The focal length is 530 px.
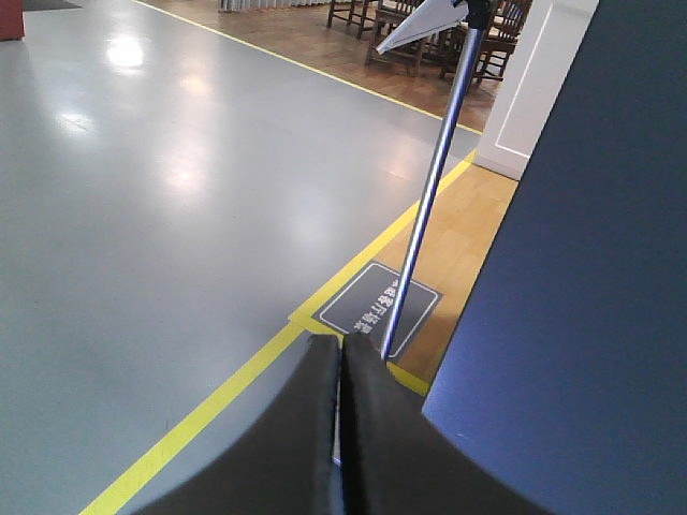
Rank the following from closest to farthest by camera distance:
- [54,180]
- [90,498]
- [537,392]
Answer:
1. [537,392]
2. [90,498]
3. [54,180]

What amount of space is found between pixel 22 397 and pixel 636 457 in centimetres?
127.2

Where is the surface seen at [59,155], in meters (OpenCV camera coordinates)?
(-1.184, -0.369, 2.247)

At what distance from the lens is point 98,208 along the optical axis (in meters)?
1.980

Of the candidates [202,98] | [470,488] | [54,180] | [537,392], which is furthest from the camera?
[202,98]

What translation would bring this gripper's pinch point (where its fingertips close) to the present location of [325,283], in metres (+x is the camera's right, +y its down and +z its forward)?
(-0.061, 0.113, 1.735)

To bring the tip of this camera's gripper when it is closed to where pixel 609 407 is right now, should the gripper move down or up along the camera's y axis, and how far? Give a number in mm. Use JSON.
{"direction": "down", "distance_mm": 153}

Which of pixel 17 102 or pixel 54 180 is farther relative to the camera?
pixel 17 102

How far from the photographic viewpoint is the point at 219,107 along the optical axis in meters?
3.057

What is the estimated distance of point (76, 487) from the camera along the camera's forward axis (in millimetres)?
1115

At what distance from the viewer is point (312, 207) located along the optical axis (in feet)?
7.544

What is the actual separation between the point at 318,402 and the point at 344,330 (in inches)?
62.94

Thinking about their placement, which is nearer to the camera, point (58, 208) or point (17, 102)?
point (58, 208)

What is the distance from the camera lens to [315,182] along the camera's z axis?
2.508 meters

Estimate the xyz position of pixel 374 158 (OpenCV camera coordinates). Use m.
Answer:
(0.168, -0.461, 2.897)

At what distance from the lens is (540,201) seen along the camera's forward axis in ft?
1.780

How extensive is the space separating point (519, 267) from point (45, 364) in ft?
4.097

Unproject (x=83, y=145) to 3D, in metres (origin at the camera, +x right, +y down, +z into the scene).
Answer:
(-1.140, -0.430, 2.358)

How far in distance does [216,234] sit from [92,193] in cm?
51.5

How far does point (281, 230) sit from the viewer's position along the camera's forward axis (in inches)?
82.76

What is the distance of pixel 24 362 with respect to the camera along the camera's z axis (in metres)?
1.350

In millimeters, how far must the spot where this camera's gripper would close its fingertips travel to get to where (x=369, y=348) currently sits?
17

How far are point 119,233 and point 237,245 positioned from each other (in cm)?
40.5

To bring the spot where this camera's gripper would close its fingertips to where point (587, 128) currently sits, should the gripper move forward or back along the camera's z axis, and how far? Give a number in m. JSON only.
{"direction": "forward", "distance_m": 0.373}

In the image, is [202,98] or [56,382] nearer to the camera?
[56,382]

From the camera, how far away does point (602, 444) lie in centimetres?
62.5

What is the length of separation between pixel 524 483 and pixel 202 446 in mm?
799
